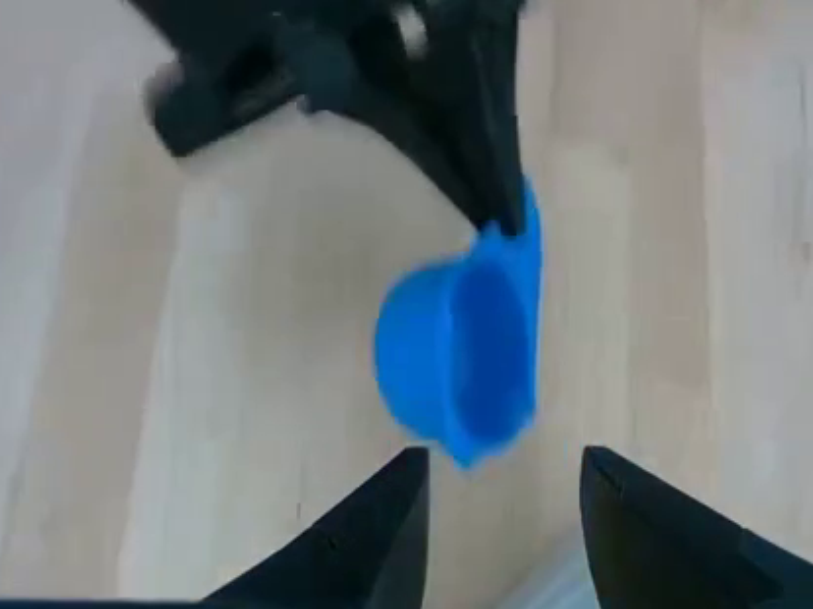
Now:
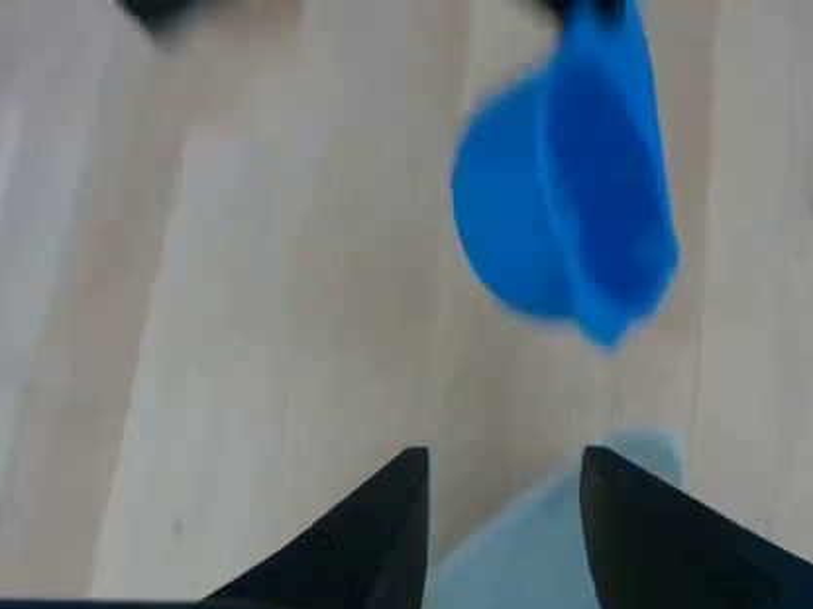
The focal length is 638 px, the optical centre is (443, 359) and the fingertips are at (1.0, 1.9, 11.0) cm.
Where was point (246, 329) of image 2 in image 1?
[254, 391]
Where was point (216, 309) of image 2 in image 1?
[222, 371]
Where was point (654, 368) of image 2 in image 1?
[670, 422]
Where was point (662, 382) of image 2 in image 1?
[677, 431]
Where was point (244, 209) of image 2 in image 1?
[248, 267]
